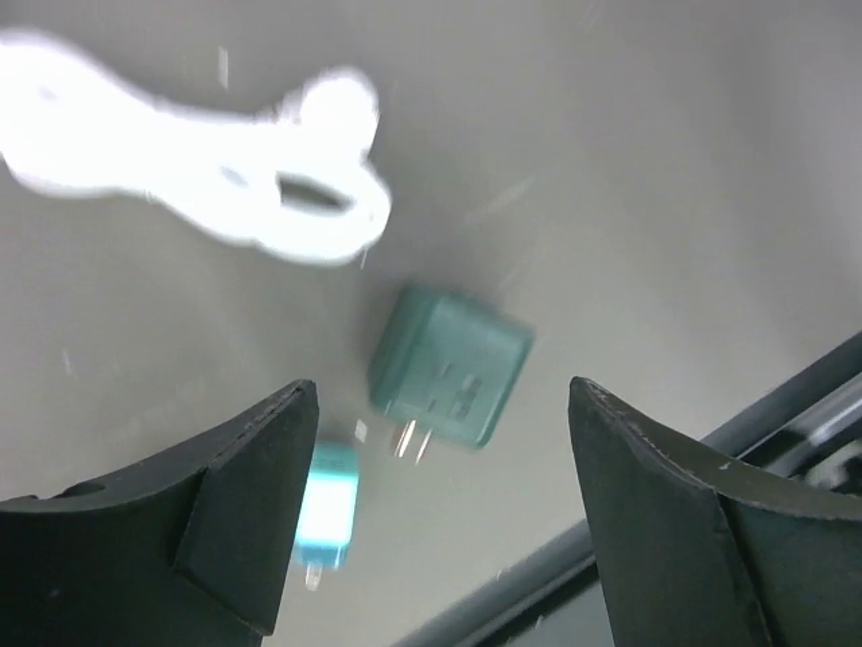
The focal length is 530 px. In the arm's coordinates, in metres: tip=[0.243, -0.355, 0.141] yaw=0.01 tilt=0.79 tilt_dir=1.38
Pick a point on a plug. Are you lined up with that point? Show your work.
Plug: at (325, 529)
Where the gripper would land if it went straight down: (410, 353)
Offset right in the picture ≈ -0.039 m
Offset up in the picture ≈ -0.084 m
Picture right, in the arm's axes = (cos(yaw), sin(yaw)) = (cos(0.01), sin(0.01)) = (1.000, 0.010)
Picture up, in the arm's axes = (-sin(yaw), cos(yaw)) = (-0.010, 1.000)
Move = offset right · picture right + offset up · picture up = -0.039 · (1.000, 0.010) + (-0.084) · (-0.010, 1.000) = (-0.038, -0.084) m
Target = tip + move = (0.243, -0.355) + (-0.038, -0.084) = (0.205, -0.439) m
Length of the move = √((-0.038)² + (-0.084)²) = 0.092 m
Lined up (within 0.02 m)? 0.092 ≥ 0.02, so no
